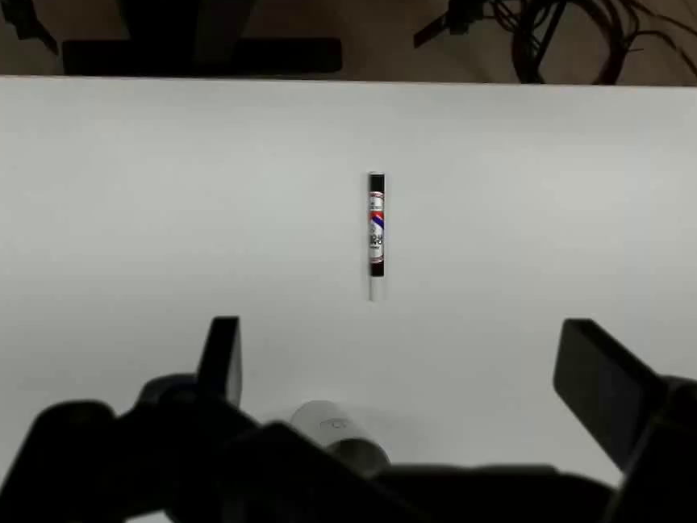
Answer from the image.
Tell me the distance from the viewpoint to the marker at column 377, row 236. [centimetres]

68.4 centimetres.

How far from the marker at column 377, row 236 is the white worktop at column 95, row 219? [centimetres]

30.9 centimetres.

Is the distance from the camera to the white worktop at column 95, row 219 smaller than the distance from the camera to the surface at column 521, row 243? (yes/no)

Yes.

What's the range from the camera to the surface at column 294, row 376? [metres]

0.675 metres.

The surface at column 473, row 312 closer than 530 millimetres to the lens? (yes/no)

No.

